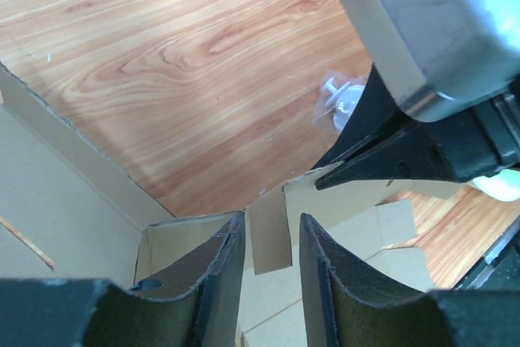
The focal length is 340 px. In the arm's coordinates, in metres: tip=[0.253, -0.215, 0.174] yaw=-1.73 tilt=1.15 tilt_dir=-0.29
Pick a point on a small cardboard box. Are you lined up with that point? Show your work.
Small cardboard box: pixel (28, 174)
Where the gripper would land if it went straight down: (264, 223)
Gap right in the picture: about -0.155 m
Gap up in the picture: about 0.047 m
Picture right, in the arm's axes = (cos(yaw), sin(yaw)) = (cos(-1.73), sin(-1.73)) = (-0.159, -0.987)
Picture up, in the arm's axes = (-sin(yaw), cos(yaw)) = (0.987, -0.159)
Move = gap right * picture right + gap up * picture up = -0.155 * (-0.159, -0.987) + 0.047 * (0.987, -0.159) = (0.071, 0.146) m
New position = tip + move = (0.253, -0.215) + (0.071, 0.146) = (0.324, -0.069) m
Distance to move = sqrt(0.071^2 + 0.146^2) = 0.162 m
Lined up (within 0.02 m)? 0.162 >= 0.02, so no
